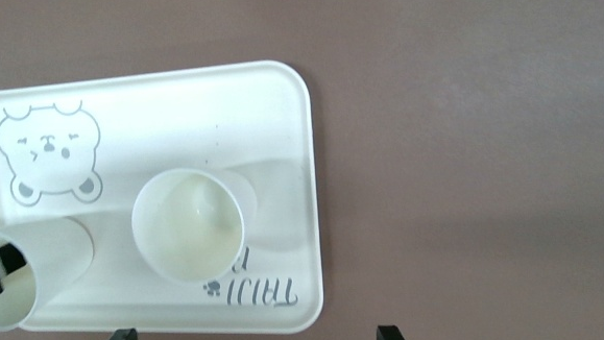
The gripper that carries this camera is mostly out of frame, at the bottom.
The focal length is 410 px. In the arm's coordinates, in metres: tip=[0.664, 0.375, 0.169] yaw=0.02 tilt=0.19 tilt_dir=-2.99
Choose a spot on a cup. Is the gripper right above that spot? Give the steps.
Cup: pixel (192, 217)
Going straight down, the gripper lands at: (307, 231)
Error right in the image ≈ -0.098 m
Error up in the image ≈ 0.010 m
Image right, in the arm's axes = (cos(yaw), sin(yaw)) = (cos(0.02), sin(0.02)) = (1.000, 0.020)
Image up, in the arm's axes = (-sin(yaw), cos(yaw)) = (-0.020, 1.000)
Move = error right × image right + error up × image up = -0.098 × (1.000, 0.020) + 0.010 × (-0.020, 1.000) = (-0.098, 0.008) m
Goal = tip + move = (0.664, 0.375) + (-0.098, 0.008) = (0.566, 0.383) m
Length of the move = √((-0.098)² + 0.008²) = 0.098 m
Lined up (within 0.02 m)? 0.098 ≥ 0.02, so no
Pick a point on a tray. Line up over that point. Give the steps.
Tray: pixel (236, 117)
Going straight down, the gripper lands at: (307, 231)
Error right in the image ≈ -0.056 m
Error up in the image ≈ 0.093 m
Image right, in the arm's axes = (cos(yaw), sin(yaw)) = (cos(0.02), sin(0.02)) = (1.000, 0.020)
Image up, in the arm's axes = (-sin(yaw), cos(yaw)) = (-0.020, 1.000)
Move = error right × image right + error up × image up = -0.056 × (1.000, 0.020) + 0.093 × (-0.020, 1.000) = (-0.058, 0.092) m
Goal = tip + move = (0.664, 0.375) + (-0.058, 0.092) = (0.606, 0.467) m
Length of the move = √((-0.058)² + 0.092²) = 0.109 m
Already lined up (within 0.02 m)? 0.109 ≥ 0.02, so no
